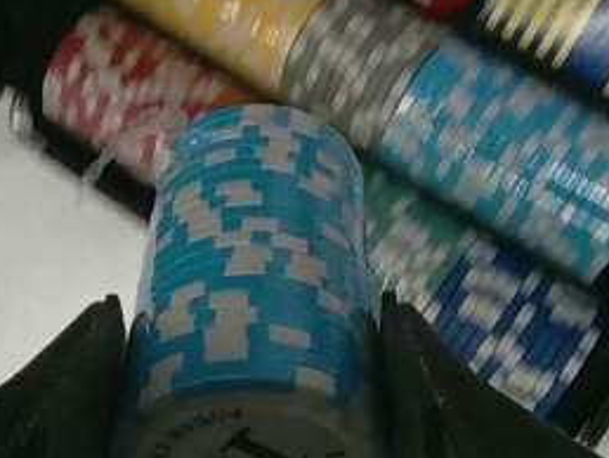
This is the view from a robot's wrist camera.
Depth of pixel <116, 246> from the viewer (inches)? 12.9 in
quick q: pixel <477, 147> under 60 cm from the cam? yes
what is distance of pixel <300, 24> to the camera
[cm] 25.4 cm
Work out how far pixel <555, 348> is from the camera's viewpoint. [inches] 9.4 in
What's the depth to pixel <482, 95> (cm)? 24.2 cm
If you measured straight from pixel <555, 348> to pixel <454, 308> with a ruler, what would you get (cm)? 2.8 cm
